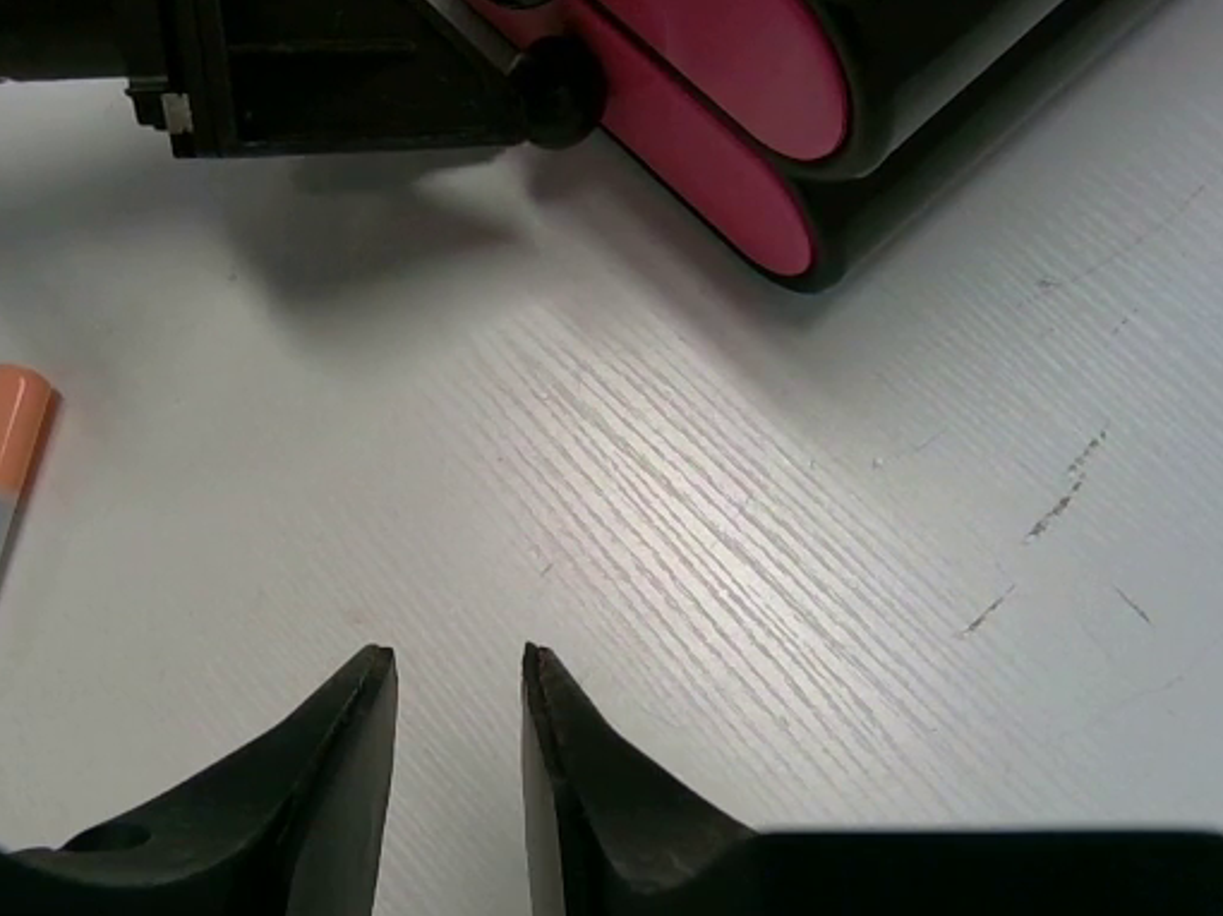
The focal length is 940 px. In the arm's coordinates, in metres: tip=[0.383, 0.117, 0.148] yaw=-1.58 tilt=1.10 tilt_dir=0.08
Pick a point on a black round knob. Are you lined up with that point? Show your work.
Black round knob: pixel (557, 77)
Where the gripper would land, going straight down: (558, 714)
Offset right in the image ≈ 0.007 m
Offset up in the image ≈ 0.174 m
Image right, in the arm's axes = (cos(yaw), sin(yaw)) = (cos(-1.58), sin(-1.58)) = (-0.009, -1.000)
Image up, in the arm's axes = (-sin(yaw), cos(yaw)) = (1.000, -0.009)
Move = offset right × image right + offset up × image up = 0.007 × (-0.009, -1.000) + 0.174 × (1.000, -0.009) = (0.174, -0.009) m
Target = tip + move = (0.383, 0.117) + (0.174, -0.009) = (0.557, 0.108) m
Distance to move = √(0.174² + (-0.009)²) = 0.174 m
Lined up (within 0.02 m)? 0.174 ≥ 0.02, so no
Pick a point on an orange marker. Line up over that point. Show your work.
Orange marker: pixel (13, 401)
Where the gripper would land, going straight down: (558, 714)
Offset right in the image ≈ -0.182 m
Offset up in the image ≈ 0.103 m
Image right, in the arm's axes = (cos(yaw), sin(yaw)) = (cos(-1.58), sin(-1.58)) = (-0.009, -1.000)
Image up, in the arm's axes = (-sin(yaw), cos(yaw)) = (1.000, -0.009)
Move = offset right × image right + offset up × image up = -0.182 × (-0.009, -1.000) + 0.103 × (1.000, -0.009) = (0.105, 0.181) m
Target = tip + move = (0.383, 0.117) + (0.105, 0.181) = (0.488, 0.298) m
Distance to move = √(0.105² + 0.181²) = 0.209 m
Lined up to begin with (within 0.02 m)? 0.209 ≥ 0.02, so no
